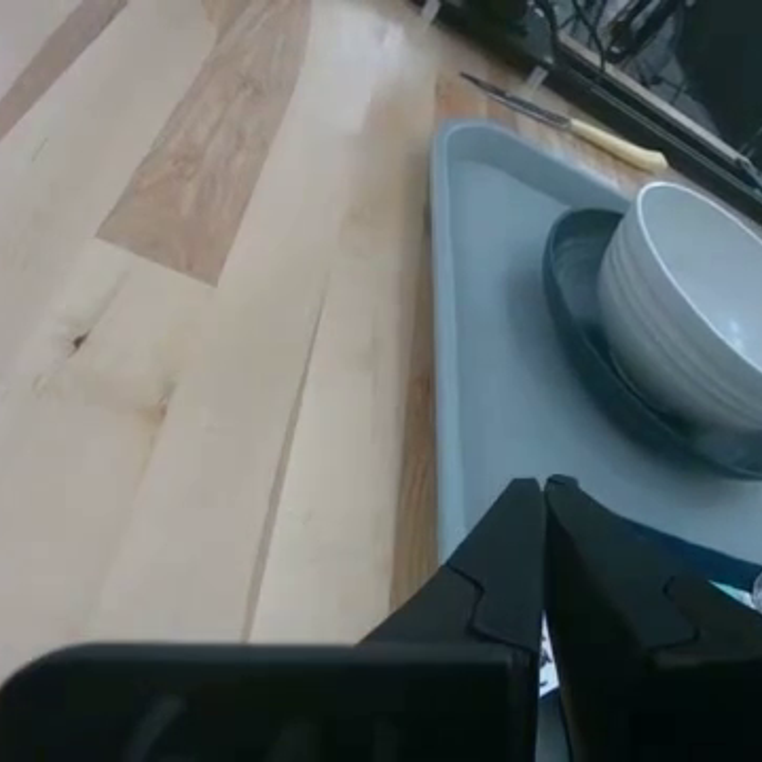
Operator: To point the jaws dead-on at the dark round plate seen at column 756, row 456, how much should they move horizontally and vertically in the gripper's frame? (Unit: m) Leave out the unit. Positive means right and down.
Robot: (+0.146, +0.116)
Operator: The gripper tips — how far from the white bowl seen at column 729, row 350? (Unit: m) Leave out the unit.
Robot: 0.229
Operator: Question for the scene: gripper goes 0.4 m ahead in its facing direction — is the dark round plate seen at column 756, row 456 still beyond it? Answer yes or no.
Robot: no
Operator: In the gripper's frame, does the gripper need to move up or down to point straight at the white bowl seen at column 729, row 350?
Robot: down
